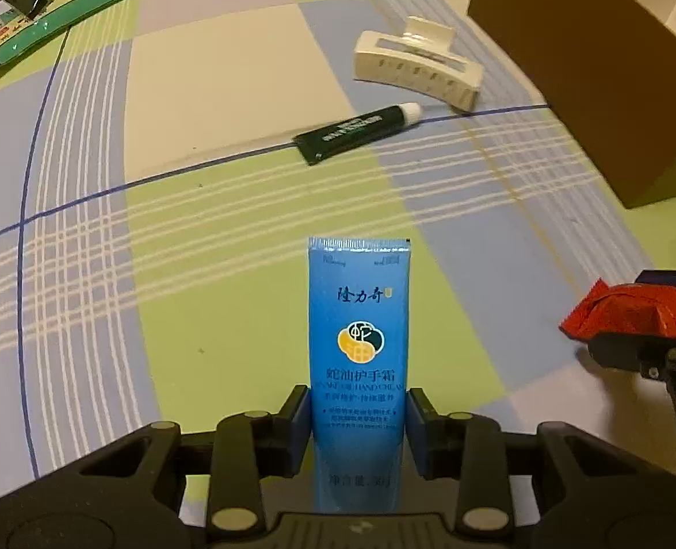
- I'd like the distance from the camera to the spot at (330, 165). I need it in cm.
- 24.0 centimeters.
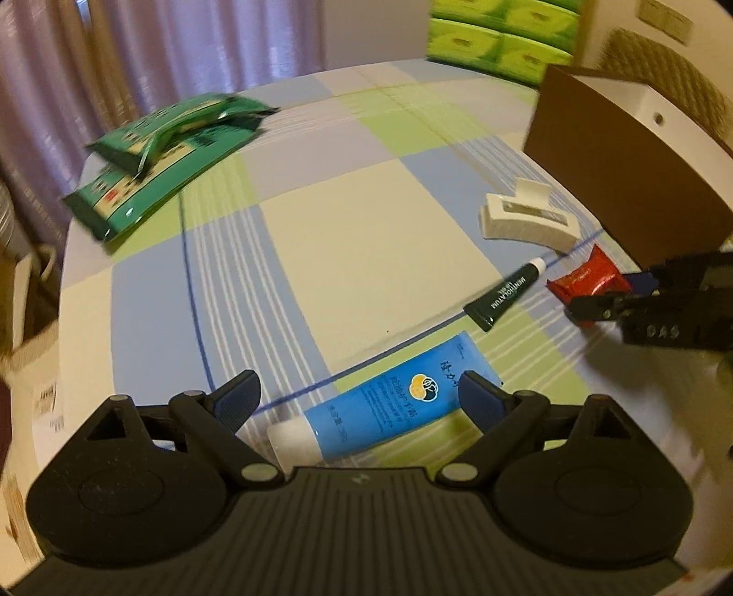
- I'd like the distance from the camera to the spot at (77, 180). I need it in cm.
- 91.6 centimeters.
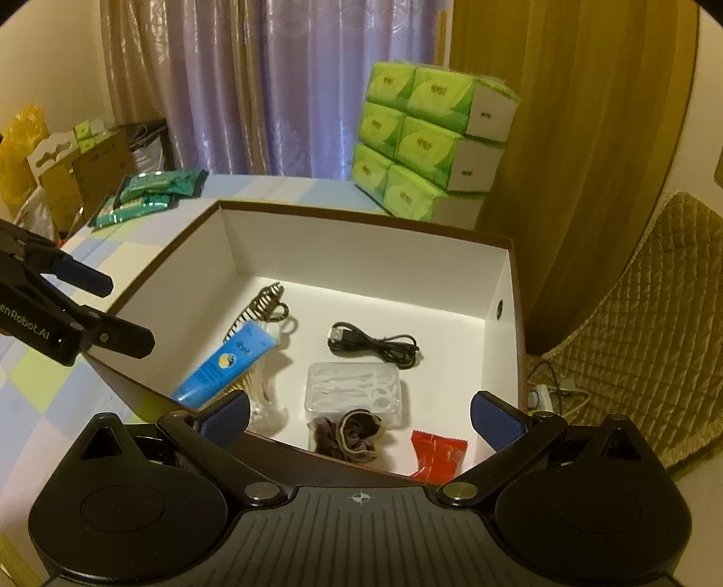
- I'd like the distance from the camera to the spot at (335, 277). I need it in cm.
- 40.8 centimeters.
